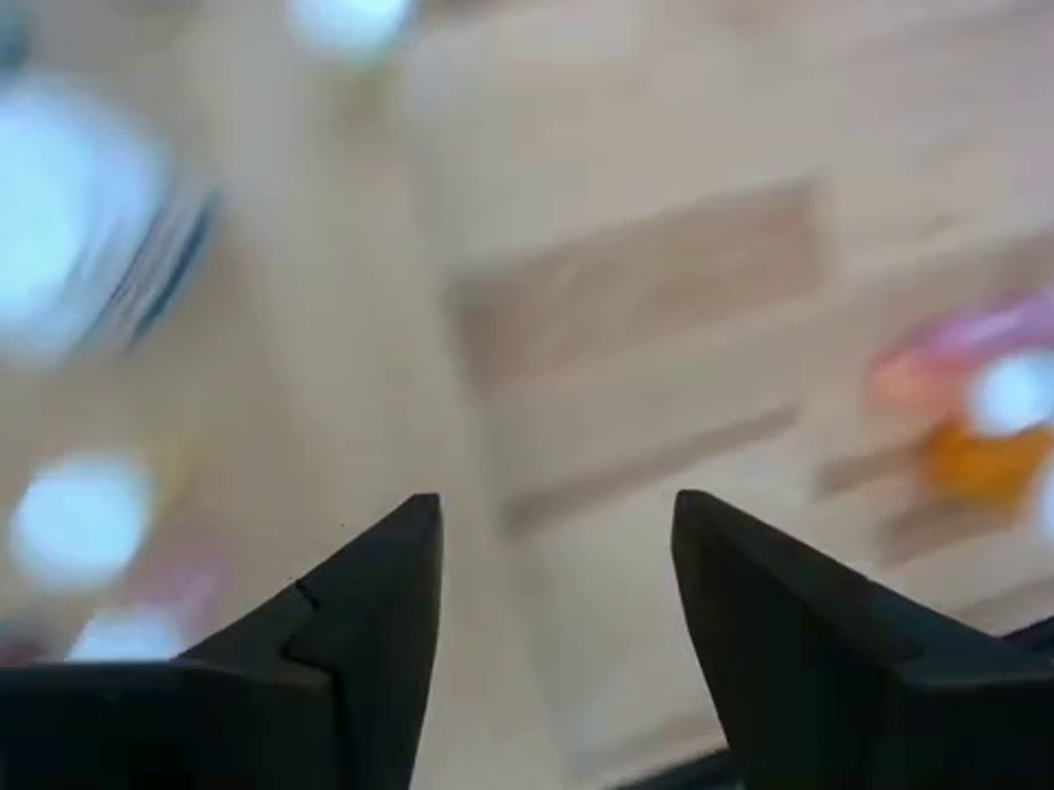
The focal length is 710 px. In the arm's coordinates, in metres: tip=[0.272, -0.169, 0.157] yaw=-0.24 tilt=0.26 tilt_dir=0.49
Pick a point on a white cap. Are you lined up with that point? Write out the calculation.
White cap: at (82, 518)
Going straight down, the gripper lands at: (450, 396)
Offset right in the image: about -0.089 m
Offset up in the image: about -0.014 m
Image right, in the arm's axes = (cos(yaw), sin(yaw)) = (cos(-0.24), sin(-0.24)) = (0.971, -0.238)
Image up, in the arm's axes = (-sin(yaw), cos(yaw)) = (0.238, 0.971)
Move = offset right * image right + offset up * image up = -0.089 * (0.971, -0.238) + (-0.014) * (0.238, 0.971) = (-0.090, 0.008) m
Goal = tip + move = (0.272, -0.169) + (-0.090, 0.008) = (0.182, -0.161) m
Length of the move = sqrt((-0.090)^2 + 0.008^2) = 0.090 m
Lined up (within 0.02 m)? 0.090 >= 0.02, so no
